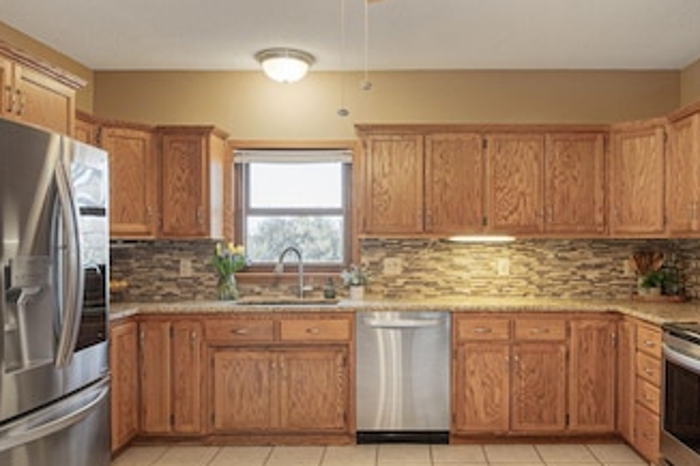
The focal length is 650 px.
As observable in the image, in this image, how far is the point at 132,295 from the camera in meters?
4.80

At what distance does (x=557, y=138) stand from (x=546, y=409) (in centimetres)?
179

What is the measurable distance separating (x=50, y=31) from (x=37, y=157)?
1.88 metres

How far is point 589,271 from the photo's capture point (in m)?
4.55

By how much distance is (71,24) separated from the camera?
12.6 feet

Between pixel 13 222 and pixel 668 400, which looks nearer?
pixel 13 222

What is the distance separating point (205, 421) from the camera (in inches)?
162

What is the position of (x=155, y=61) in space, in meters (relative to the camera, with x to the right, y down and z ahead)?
(-1.29, -1.15, 4.55)

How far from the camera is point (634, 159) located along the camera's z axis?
13.6 ft

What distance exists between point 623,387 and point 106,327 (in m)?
2.95

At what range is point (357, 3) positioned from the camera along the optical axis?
3.39m

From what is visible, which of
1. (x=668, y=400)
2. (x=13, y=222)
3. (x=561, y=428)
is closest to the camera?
(x=13, y=222)

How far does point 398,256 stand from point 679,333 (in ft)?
7.05

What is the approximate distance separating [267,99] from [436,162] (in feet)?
4.32

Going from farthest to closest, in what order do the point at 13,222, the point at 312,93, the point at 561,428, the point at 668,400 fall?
the point at 312,93, the point at 561,428, the point at 668,400, the point at 13,222

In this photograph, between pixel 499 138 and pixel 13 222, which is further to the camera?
pixel 499 138

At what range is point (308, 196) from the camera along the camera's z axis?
4.80 meters

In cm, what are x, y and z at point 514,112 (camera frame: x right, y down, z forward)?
(119, -86, 461)

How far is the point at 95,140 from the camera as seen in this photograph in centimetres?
423

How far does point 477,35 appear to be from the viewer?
3830mm

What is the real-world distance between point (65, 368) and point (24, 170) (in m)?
0.77

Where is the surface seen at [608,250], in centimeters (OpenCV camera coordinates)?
(188, 13, 454)

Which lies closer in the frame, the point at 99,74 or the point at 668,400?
the point at 668,400
